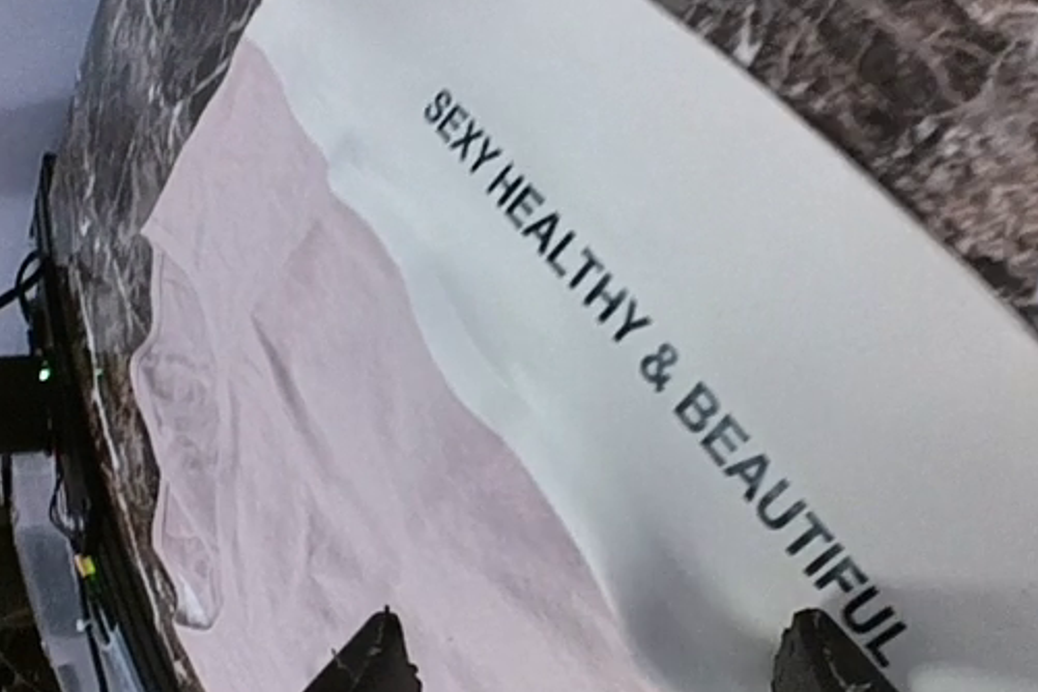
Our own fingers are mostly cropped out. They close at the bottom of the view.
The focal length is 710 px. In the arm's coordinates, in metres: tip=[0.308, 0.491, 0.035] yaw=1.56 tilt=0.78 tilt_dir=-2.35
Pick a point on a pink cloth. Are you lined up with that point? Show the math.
Pink cloth: at (334, 489)
Where the gripper would land if lowered straight down: (664, 643)
Gap right in the picture: about -0.094 m
Gap up in the picture: about 0.016 m
Picture right, in the arm's axes = (cos(yaw), sin(yaw)) = (cos(1.56), sin(1.56)) = (0.011, 1.000)
Picture up, in the arm's axes = (-sin(yaw), cos(yaw)) = (-1.000, 0.011)
Move = gap right * picture right + gap up * picture up = -0.094 * (0.011, 1.000) + 0.016 * (-1.000, 0.011) = (-0.017, -0.094) m
Goal = tip + move = (0.308, 0.491) + (-0.017, -0.094) = (0.291, 0.397) m
Length of the move = sqrt((-0.017)^2 + (-0.094)^2) = 0.096 m
Lined up (within 0.02 m)? 0.096 >= 0.02, so no
